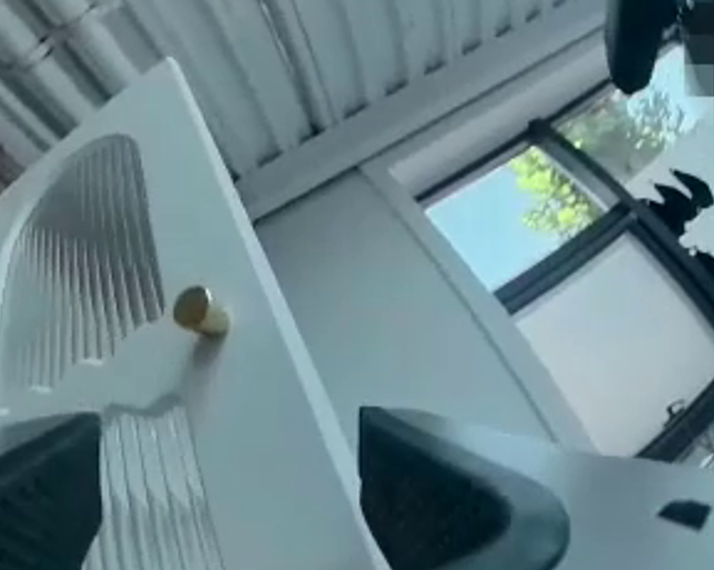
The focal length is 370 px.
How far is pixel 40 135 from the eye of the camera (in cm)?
79.6

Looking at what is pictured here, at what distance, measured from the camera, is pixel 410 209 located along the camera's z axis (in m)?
1.70

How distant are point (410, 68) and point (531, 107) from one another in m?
0.78

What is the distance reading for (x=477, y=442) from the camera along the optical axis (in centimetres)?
7.2

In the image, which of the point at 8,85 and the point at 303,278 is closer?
the point at 8,85

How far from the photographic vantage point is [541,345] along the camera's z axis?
169.5cm

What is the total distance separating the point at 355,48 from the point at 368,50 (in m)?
0.08

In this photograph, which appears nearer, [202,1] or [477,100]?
[202,1]

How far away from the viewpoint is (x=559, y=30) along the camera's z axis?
1.89m

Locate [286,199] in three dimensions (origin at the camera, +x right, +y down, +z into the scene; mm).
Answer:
(-339, -424, 1807)

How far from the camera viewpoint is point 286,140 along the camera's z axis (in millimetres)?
1800

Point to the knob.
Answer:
(199,313)

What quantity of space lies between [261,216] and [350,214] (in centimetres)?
45.7

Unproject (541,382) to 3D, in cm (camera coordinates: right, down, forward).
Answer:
(63.5, 33.6, 130.3)

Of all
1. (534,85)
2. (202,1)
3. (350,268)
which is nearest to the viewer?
(202,1)

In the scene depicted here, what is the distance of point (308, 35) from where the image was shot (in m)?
1.40

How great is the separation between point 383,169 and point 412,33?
0.70m

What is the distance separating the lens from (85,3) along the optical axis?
0.62 metres
